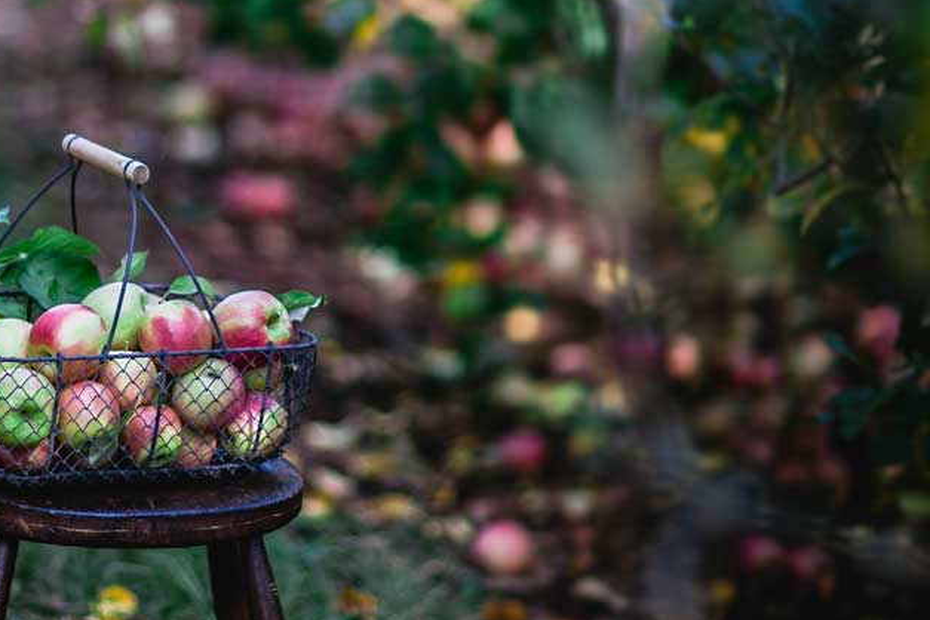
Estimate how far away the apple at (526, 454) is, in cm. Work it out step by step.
Opposite edges: (498, 451), (548, 451)
Real span: about 11.7 cm
Span in the image = 548 - 498 = 50 px
Focal length: about 1560 px
Distance = focal length * real span / span in the image = 1560 * 11.7 / 50 = 365.0 cm
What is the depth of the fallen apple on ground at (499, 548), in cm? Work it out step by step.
Opposite edges: (471, 548), (535, 548)
Real span: about 13.6 cm
Span in the image = 535 - 471 = 64 px
Distance = focal length * real span / span in the image = 1560 * 13.6 / 64 = 331.5 cm
